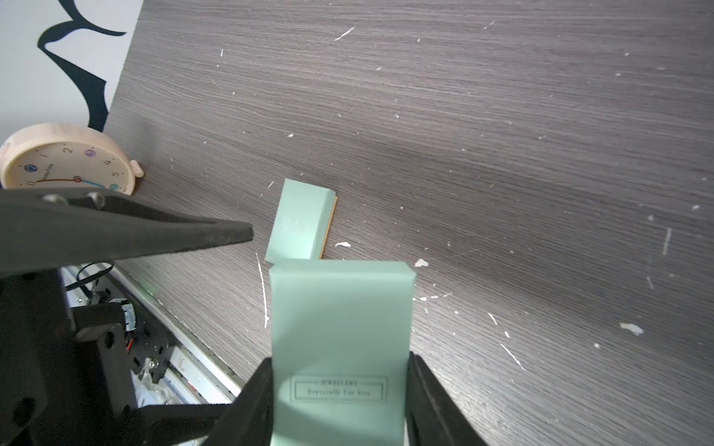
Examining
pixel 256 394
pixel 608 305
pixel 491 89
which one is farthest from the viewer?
pixel 491 89

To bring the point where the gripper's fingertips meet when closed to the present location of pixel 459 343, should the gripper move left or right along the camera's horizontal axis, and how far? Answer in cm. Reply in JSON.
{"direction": "right", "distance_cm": 9.1}

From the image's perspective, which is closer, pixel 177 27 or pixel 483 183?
pixel 483 183

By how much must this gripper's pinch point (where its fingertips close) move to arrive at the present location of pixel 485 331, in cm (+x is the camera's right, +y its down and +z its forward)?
(10.9, 2.7, 9.9)

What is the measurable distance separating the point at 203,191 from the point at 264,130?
0.400ft

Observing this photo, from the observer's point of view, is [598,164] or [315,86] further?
[315,86]

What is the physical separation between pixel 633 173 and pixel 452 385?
0.628ft

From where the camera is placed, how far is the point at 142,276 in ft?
1.261

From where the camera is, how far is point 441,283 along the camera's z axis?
21.1cm

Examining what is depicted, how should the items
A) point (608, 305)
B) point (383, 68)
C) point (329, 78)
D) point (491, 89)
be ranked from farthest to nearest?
point (329, 78) → point (383, 68) → point (491, 89) → point (608, 305)

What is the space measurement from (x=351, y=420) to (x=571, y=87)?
0.254 metres

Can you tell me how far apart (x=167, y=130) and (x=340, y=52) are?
302mm

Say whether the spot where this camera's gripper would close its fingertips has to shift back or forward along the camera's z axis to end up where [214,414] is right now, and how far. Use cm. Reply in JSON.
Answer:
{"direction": "forward", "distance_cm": 4.6}

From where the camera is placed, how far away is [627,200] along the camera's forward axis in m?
0.169

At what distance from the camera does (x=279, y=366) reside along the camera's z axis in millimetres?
83

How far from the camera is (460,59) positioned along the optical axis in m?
0.223

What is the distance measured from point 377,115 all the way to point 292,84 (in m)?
0.121

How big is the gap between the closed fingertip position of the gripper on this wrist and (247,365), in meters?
0.242

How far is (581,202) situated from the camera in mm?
179

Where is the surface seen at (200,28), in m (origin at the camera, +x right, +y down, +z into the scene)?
(-0.224, -0.283, 0.385)

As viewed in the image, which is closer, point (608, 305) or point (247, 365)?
point (608, 305)

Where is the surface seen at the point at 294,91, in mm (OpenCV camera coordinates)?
(-61, -148, 297)

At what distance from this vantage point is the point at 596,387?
0.166 meters

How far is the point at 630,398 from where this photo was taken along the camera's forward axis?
16.0 cm

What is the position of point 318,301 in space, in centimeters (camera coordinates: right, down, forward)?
(-0.9, 2.3, 8.1)

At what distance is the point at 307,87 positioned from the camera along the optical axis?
0.949 ft

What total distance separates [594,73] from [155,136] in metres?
0.543
